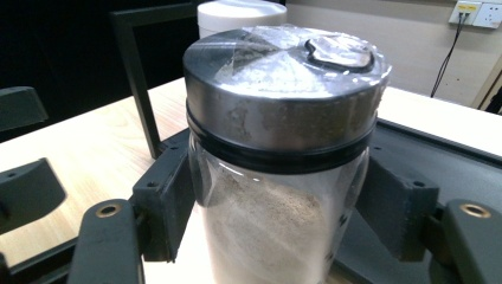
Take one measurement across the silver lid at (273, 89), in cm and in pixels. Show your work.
Actual size ≈ 4.2 cm
Edges: (187, 89), (383, 89)
Size in the image = 383 - 187 = 196 px
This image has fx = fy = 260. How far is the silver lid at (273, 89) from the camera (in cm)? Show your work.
Depth = focal length * actual size / size in the image = 260 * 4.2 / 196 = 5.6 cm
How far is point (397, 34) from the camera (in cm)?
142.5
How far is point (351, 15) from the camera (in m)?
1.530
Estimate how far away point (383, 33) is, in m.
1.467
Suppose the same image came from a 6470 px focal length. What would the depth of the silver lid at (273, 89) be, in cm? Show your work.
Depth = focal length * actual size / size in the image = 6470 * 4.2 / 196 = 138.6 cm
